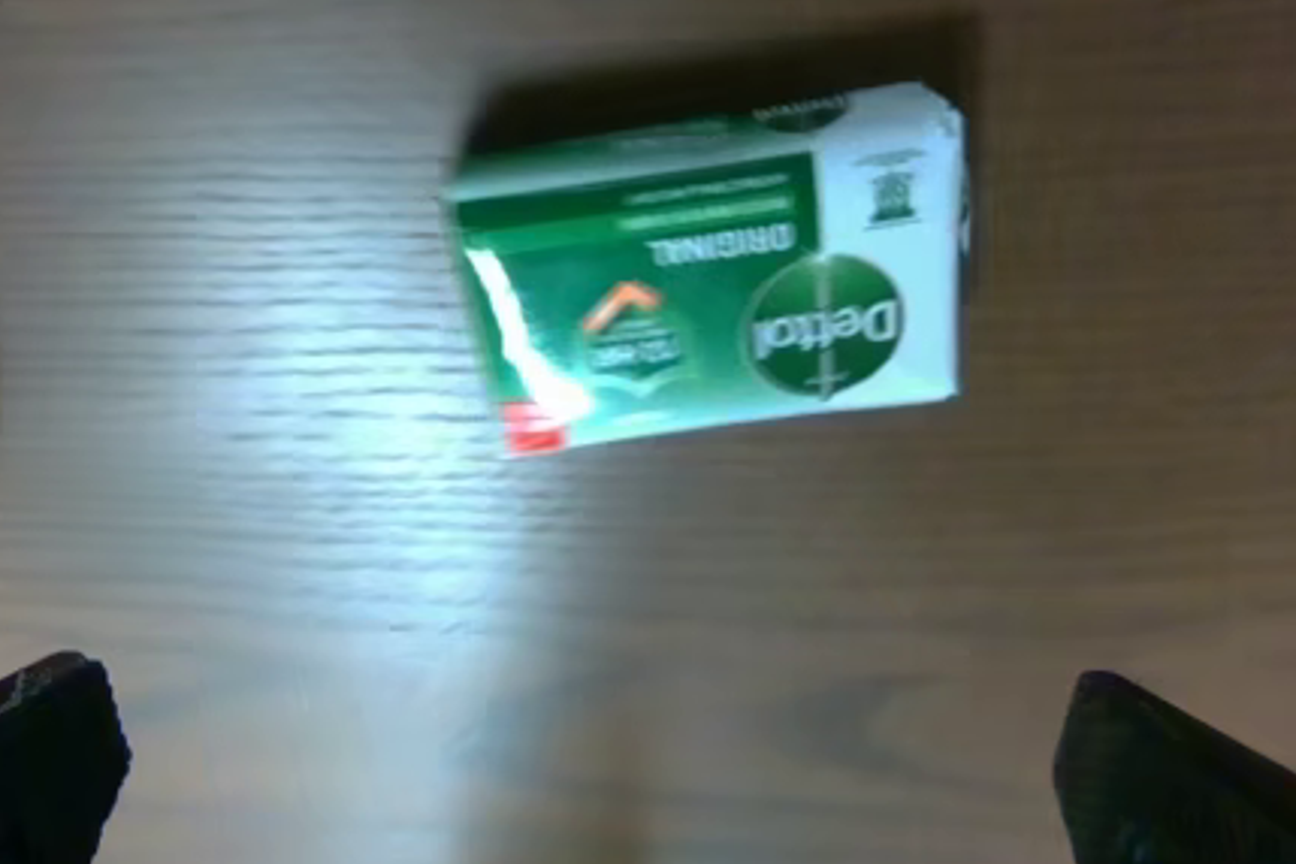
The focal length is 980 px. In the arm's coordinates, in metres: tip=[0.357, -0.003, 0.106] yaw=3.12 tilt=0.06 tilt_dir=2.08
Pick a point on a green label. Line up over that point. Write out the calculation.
Green label: at (829, 309)
Spot straight below the gripper: (560, 341)
Offset right in the image ≈ 0.048 m
Offset up in the image ≈ 0.006 m
Image right, in the arm's axes = (cos(yaw), sin(yaw)) = (cos(3.12), sin(3.12)) = (-1.000, 0.022)
Image up, in the arm's axes = (-sin(yaw), cos(yaw)) = (-0.022, -1.000)
Move = offset right × image right + offset up × image up = 0.048 × (-1.000, 0.022) + 0.006 × (-0.022, -1.000) = (-0.048, -0.005) m
Goal = tip + move = (0.357, -0.003) + (-0.048, -0.005) = (0.309, -0.008) m
Distance to move = √((-0.048)² + (-0.005)²) = 0.048 m
Lined up before moving (within 0.02 m)? 0.048 ≥ 0.02, so no
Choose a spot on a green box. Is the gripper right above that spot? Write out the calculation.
Green box: at (714, 255)
Spot straight below the gripper: (560, 341)
Offset right in the image ≈ 0.027 m
Offset up in the image ≈ 0.017 m
Image right, in the arm's axes = (cos(yaw), sin(yaw)) = (cos(3.12), sin(3.12)) = (-1.000, 0.022)
Image up, in the arm's axes = (-sin(yaw), cos(yaw)) = (-0.022, -1.000)
Move = offset right × image right + offset up × image up = 0.027 × (-1.000, 0.022) + 0.017 × (-0.022, -1.000) = (-0.027, -0.016) m
Goal = tip + move = (0.357, -0.003) + (-0.027, -0.016) = (0.330, -0.019) m
Distance to move = √((-0.027)² + (-0.016)²) = 0.031 m
Lined up (within 0.02 m)? 0.031 ≥ 0.02, so no
